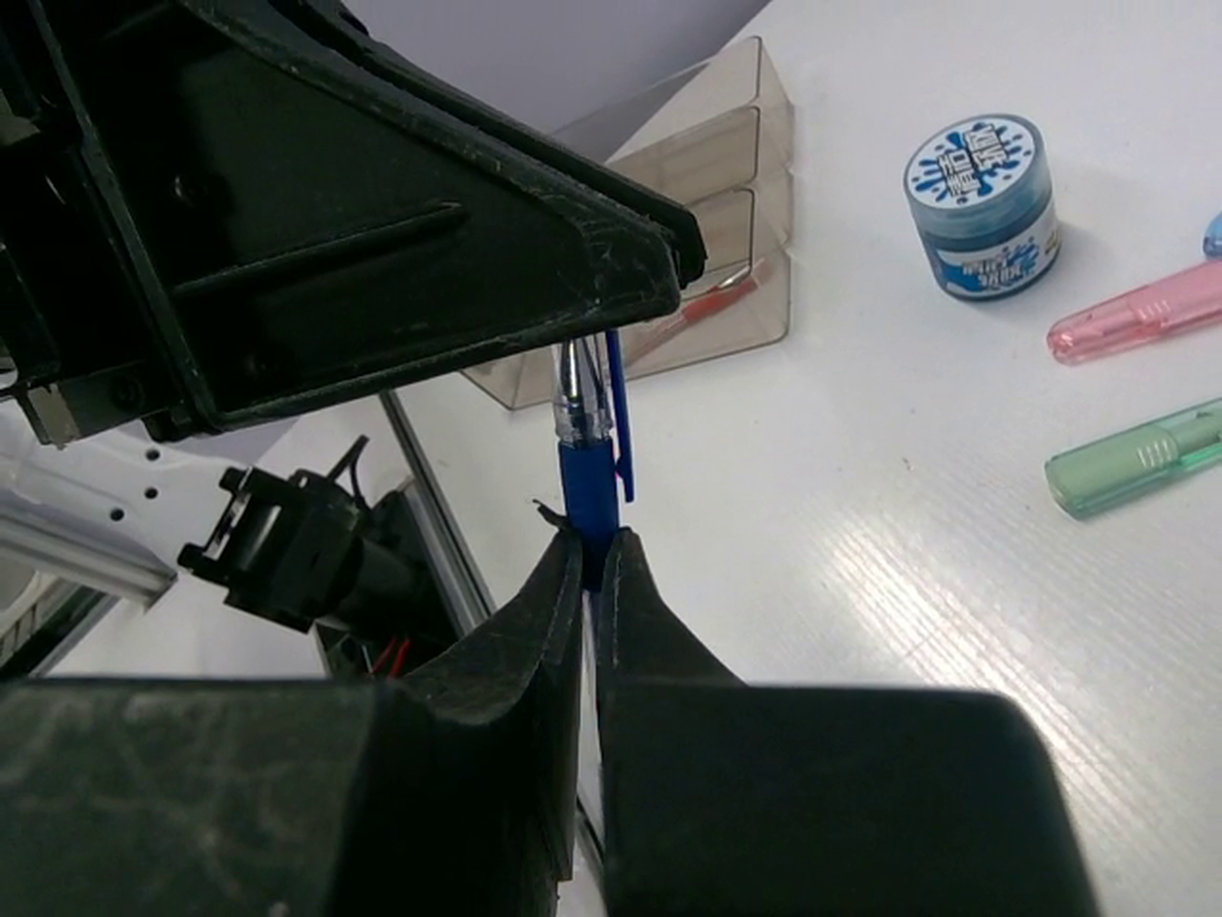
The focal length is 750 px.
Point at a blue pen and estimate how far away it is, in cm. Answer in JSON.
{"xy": [583, 402], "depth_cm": 13.1}
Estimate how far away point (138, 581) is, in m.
0.711
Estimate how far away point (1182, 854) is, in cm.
25.5
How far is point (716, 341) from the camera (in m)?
0.490
